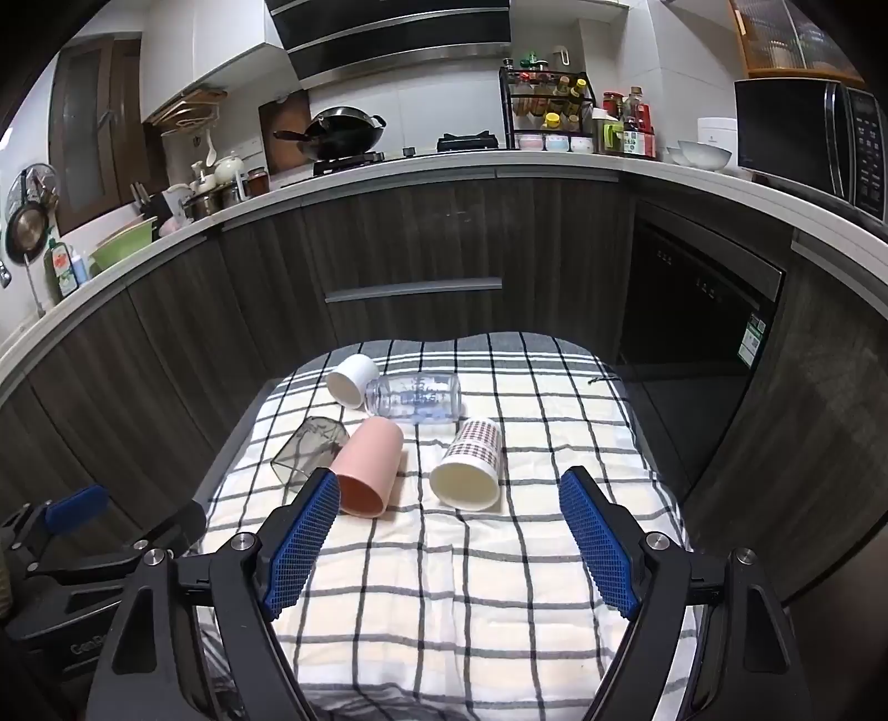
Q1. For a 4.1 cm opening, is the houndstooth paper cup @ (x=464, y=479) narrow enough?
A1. no

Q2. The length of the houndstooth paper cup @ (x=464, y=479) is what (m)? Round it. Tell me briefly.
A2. Physically, the houndstooth paper cup @ (x=464, y=479) is about 0.10 m in length.

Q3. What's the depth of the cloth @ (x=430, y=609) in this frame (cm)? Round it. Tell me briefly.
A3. The cloth @ (x=430, y=609) sits 26 cm from the camera.

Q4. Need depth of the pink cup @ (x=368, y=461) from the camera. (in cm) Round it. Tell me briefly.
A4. The range from the camera to the pink cup @ (x=368, y=461) is 34 cm.

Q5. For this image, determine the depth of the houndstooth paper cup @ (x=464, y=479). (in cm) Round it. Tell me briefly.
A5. The z-distance from the camera to the houndstooth paper cup @ (x=464, y=479) is 33 cm.

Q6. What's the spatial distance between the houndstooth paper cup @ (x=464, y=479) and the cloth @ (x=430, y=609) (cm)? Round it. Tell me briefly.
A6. Going straight from the houndstooth paper cup @ (x=464, y=479) to the cloth @ (x=430, y=609) covers 13 cm.

